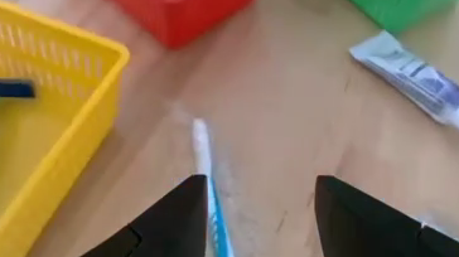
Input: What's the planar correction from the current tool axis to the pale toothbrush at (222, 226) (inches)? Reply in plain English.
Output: Slide 0.5 in left and 2.7 in down.
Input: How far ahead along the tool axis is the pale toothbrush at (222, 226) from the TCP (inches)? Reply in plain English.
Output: 3.5 in in the pointing direction.
